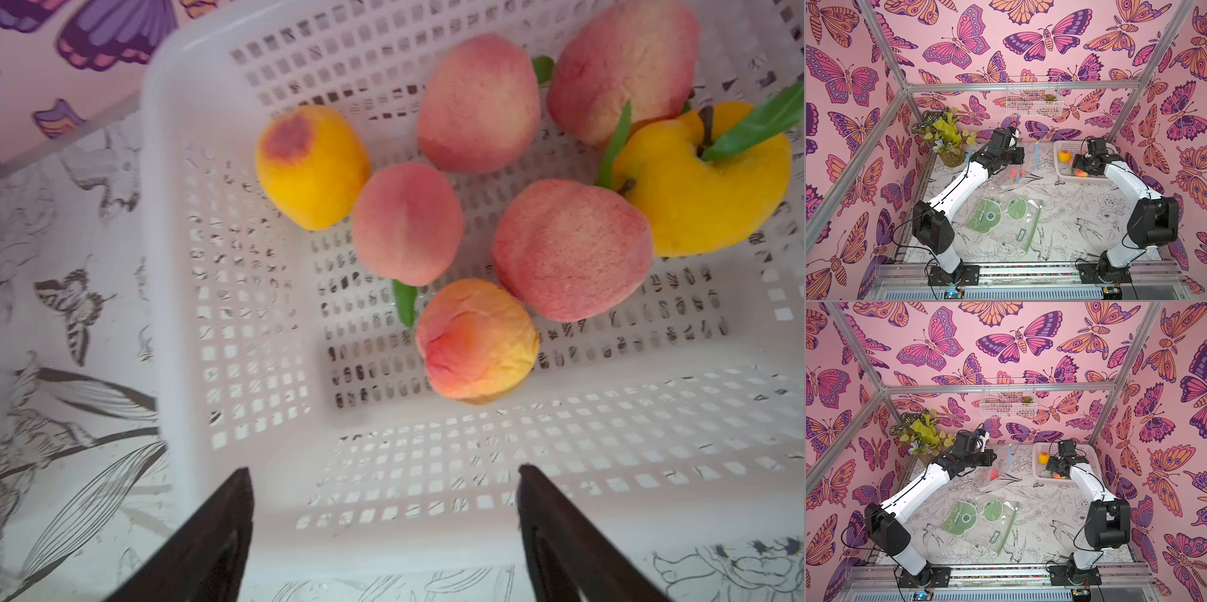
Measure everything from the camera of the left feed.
how to center the jaws on the white basket seen at (430, 522)? left or right, up or down, how much

0.019 m to the right, then 0.052 m down.

Distance the end effector must still advance to come level with the white basket seen at (430, 522)?

Roughly 0.023 m.

